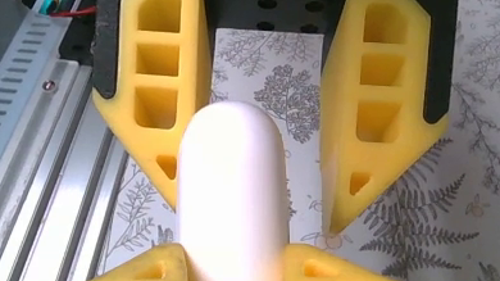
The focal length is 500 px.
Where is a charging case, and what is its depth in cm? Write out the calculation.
Position in the image: (230, 185)
Edges: (181, 245), (286, 245)
Size in pixels = 286 - 181 = 105 px
True size: about 1.8 cm
Depth = focal length * true size / size in pixels = 500 * 1.8 / 105 = 8.6 cm
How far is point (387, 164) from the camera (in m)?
0.117
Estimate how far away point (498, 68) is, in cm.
41.0
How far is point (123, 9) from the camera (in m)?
0.124
